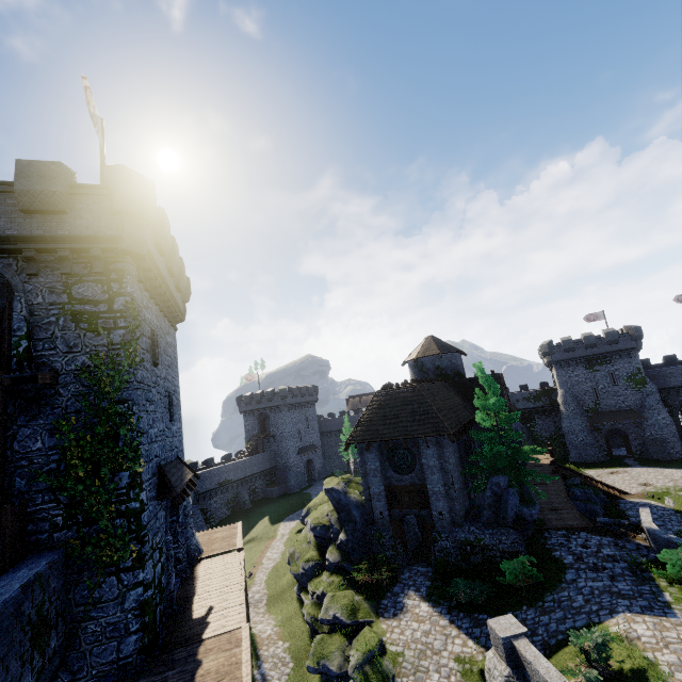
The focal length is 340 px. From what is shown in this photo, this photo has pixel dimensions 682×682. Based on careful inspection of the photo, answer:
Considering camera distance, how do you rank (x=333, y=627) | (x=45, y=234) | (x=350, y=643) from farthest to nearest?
(x=333, y=627)
(x=350, y=643)
(x=45, y=234)

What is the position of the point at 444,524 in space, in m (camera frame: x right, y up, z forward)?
(6.04, -10.69, 19.83)

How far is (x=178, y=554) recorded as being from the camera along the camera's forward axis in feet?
55.1

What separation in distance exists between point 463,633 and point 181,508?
1471 cm

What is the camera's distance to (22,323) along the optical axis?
37.8ft

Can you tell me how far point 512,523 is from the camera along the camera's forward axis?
18.1m

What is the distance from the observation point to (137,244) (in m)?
13.1

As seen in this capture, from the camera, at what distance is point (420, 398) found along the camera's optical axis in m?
22.3

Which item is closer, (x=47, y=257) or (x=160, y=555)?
(x=47, y=257)

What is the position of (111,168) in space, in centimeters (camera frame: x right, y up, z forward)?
(-878, 658, 1303)

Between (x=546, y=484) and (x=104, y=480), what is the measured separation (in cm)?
2894

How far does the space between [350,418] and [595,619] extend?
56.3 m

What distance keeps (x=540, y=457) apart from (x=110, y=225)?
134 feet

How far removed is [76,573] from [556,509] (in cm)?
2443

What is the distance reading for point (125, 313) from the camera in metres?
12.7

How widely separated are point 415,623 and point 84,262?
21.0 meters

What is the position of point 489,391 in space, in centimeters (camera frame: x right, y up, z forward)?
(949, -323, 2177)

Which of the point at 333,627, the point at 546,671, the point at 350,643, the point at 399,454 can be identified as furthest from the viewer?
the point at 399,454

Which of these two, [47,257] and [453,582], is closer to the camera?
[47,257]

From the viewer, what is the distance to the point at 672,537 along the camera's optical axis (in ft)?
49.2

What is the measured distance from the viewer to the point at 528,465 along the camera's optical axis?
32906 millimetres

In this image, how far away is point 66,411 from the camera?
11.5 m
